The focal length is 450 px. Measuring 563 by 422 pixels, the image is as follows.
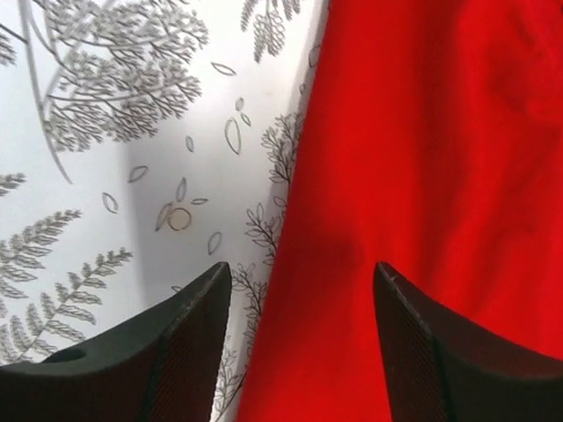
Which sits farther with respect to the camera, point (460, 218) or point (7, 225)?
point (460, 218)

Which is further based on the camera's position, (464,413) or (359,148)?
(359,148)

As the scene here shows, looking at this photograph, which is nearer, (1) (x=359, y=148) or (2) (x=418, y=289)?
(2) (x=418, y=289)

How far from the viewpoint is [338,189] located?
0.15 m

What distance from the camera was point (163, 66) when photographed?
5.38 inches

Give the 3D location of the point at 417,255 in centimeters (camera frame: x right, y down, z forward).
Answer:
(5.0, 1.6, 16.5)

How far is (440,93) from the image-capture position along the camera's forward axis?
15.0cm

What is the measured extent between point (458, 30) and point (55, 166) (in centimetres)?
13.0

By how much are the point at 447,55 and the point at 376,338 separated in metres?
0.10

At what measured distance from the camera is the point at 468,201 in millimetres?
163

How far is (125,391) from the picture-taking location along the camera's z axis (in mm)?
63

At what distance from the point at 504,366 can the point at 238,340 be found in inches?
4.46

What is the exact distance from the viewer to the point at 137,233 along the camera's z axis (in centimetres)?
14.6

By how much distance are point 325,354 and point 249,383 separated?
0.096ft

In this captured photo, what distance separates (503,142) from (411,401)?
0.362ft

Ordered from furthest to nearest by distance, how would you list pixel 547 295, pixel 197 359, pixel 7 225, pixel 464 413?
1. pixel 547 295
2. pixel 7 225
3. pixel 197 359
4. pixel 464 413

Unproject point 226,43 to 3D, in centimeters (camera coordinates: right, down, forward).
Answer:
(-1.7, -5.2, 14.0)

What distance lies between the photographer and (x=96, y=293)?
0.481 ft

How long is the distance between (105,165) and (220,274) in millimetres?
48

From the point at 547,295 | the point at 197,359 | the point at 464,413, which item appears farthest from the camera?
the point at 547,295

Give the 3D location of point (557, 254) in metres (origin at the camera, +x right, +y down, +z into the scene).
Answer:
(0.113, 0.018, 0.179)

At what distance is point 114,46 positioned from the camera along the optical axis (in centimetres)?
13.2

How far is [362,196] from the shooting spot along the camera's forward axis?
0.502 ft
